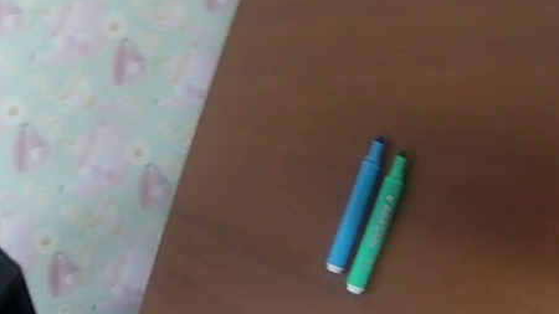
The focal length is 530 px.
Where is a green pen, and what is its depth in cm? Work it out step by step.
Location: (389, 192)
Endpoints: (353, 293), (404, 153)
Span in pixels = √((404 - 353)² + (293 - 153)²) = 149 px
True span ≈ 12.1 cm
Depth = focal length · true span / span in pixels = 530 · 12.1 / 149 = 43.0 cm
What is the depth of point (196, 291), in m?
0.619
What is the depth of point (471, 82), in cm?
38.3
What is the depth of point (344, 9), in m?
0.535
